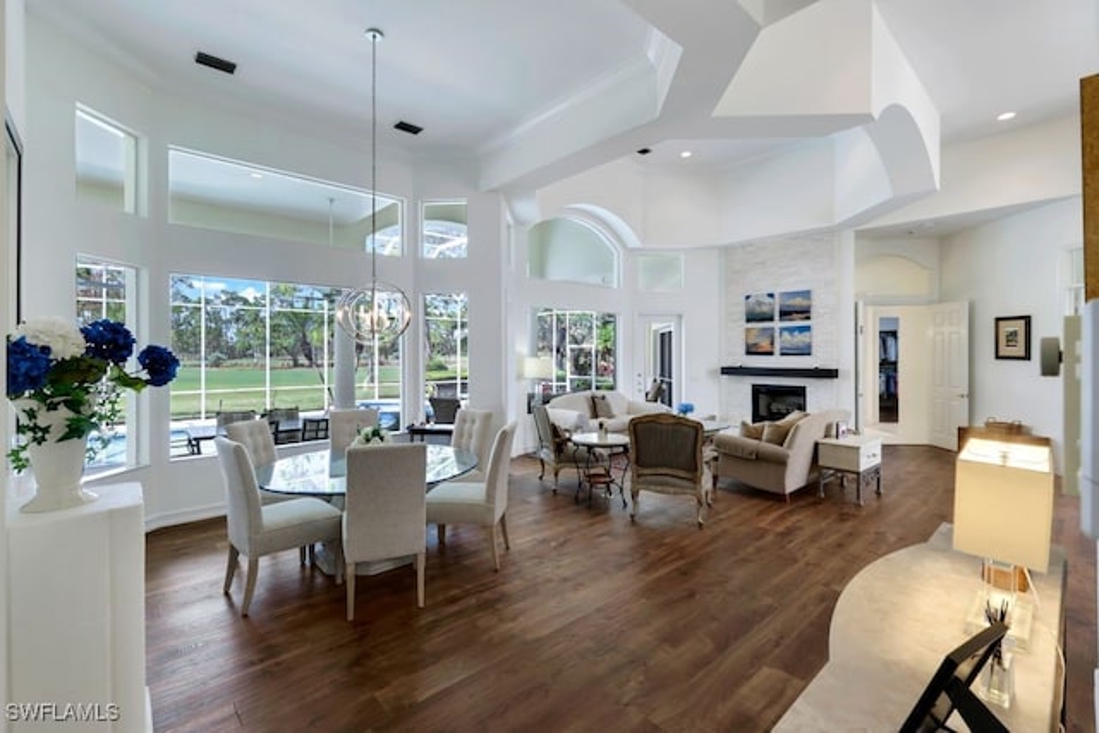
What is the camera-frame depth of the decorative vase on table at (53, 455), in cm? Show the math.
Opposite edges: (58, 410), (58, 511)
Real size parallel to the image plane ~ 34.2 cm
Size in the image = 511 - 410 = 101 px
Focal length ~ 510 px
Depth = focal length * real size / size in the image = 510 * 34.2 / 101 = 172.7 cm
